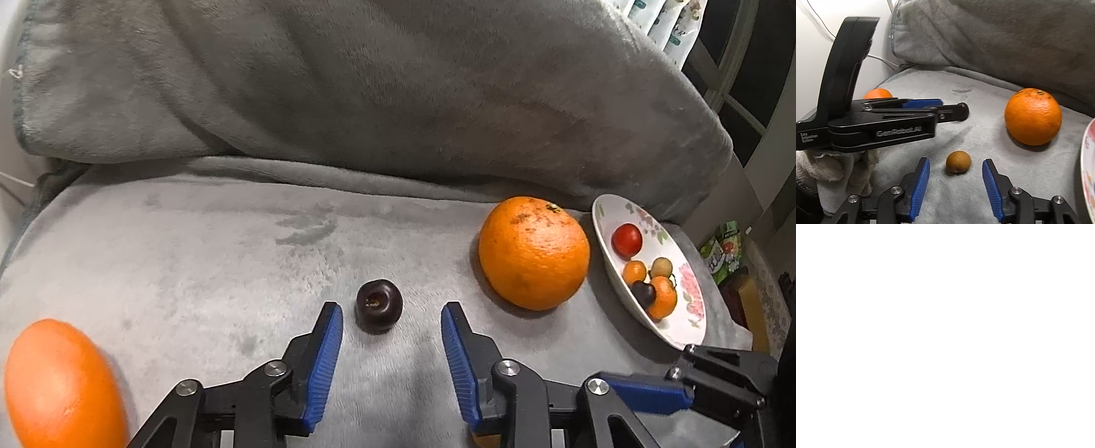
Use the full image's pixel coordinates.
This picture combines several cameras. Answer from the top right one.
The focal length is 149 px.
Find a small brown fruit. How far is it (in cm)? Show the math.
Pixel: (958, 162)
Edge pixels: (945, 162), (971, 162)
Apparent size = 971 − 945 = 26 px
Real size ≈ 2.8 cm
Distance from the camera = focal length × real size ÷ apparent size = 149 × 2.8 ÷ 26 = 16.0 cm
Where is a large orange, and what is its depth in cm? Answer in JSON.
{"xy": [1033, 116], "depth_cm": 13.4}
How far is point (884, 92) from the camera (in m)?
0.25
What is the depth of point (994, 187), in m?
0.08
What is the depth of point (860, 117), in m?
0.09
